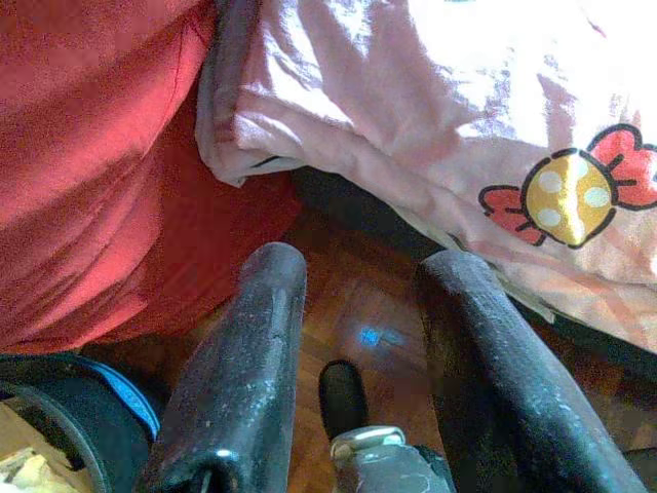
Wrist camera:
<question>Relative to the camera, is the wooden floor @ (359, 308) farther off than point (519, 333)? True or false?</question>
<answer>True</answer>
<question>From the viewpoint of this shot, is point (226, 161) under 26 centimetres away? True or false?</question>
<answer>False</answer>
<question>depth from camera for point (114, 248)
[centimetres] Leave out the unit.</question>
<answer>37.4</answer>
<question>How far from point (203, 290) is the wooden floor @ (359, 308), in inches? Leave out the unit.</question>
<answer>10.1</answer>
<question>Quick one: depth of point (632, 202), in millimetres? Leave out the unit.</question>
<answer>277</answer>
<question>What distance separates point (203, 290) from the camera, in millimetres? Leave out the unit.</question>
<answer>591</answer>
